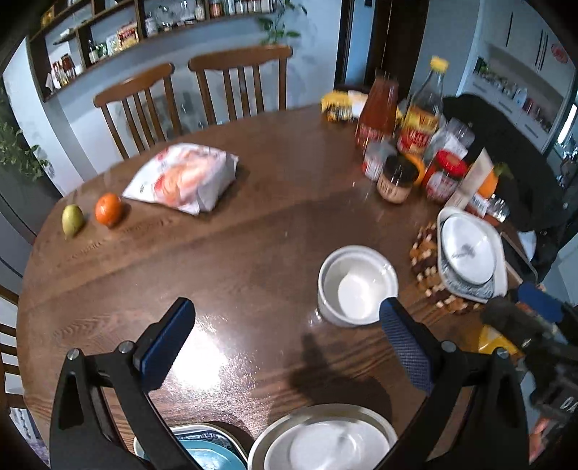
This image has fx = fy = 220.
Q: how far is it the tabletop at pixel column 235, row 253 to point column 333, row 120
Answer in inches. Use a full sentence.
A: Going straight from the tabletop at pixel column 235, row 253 to point column 333, row 120 covers 16.4 inches.
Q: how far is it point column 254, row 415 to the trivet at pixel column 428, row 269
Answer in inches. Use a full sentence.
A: Going straight from point column 254, row 415 to the trivet at pixel column 428, row 269 covers 11.5 inches.
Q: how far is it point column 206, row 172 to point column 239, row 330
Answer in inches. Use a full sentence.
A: Going straight from point column 206, row 172 to point column 239, row 330 covers 8.9 inches.
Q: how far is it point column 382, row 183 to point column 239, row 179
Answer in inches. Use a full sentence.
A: Going straight from point column 382, row 183 to point column 239, row 179 covers 9.8 inches.
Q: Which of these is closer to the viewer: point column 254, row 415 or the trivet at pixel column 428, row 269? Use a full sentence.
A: The nearer to the camera, of point column 254, row 415 and the trivet at pixel column 428, row 269, is point column 254, row 415.
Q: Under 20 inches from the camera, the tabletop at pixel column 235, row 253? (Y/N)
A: Y.
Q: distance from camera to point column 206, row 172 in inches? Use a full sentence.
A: Measured from the camera, point column 206, row 172 is 12.0 inches away.
